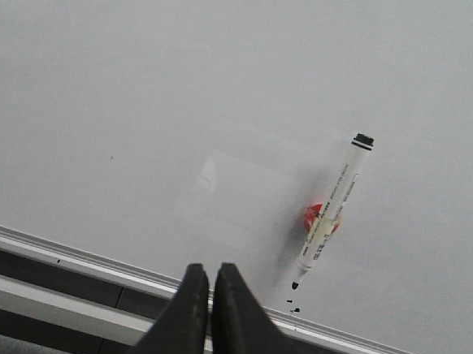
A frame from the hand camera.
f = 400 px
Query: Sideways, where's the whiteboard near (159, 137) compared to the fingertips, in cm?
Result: Left by 3.8 cm
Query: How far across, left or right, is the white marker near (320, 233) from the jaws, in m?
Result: Right by 0.086 m
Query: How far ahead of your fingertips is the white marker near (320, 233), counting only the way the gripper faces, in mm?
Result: About 179 mm
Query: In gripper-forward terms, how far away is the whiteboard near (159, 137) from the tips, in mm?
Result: About 202 mm
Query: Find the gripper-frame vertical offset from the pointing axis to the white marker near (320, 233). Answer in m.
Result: Down by 0.077 m
